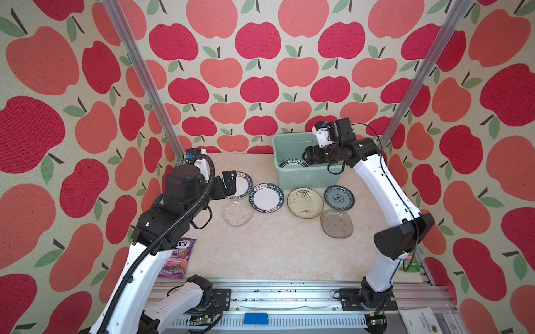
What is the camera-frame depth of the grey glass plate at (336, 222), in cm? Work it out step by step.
Real size ≈ 14.1 cm
Opposite edges: (336, 208), (336, 237)
Size in the image = 237 - 208 = 29 px
Focal length ≈ 200 px
Depth = focal length × real size / size in the image = 200 × 14.1 / 29 = 97.2 cm
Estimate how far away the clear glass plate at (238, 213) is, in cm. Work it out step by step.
Real size ≈ 15.3 cm
Opposite edges: (227, 224), (250, 202)
Size in the image = √((250 - 227)² + (224 - 202)²) = 32 px
Depth = focal length × real size / size in the image = 200 × 15.3 / 32 = 95.6 cm
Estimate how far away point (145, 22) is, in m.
0.77
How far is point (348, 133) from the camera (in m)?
0.60
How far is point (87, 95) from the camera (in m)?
0.62
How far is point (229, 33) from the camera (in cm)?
80.7
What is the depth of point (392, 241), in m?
0.48
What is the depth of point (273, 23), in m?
0.79
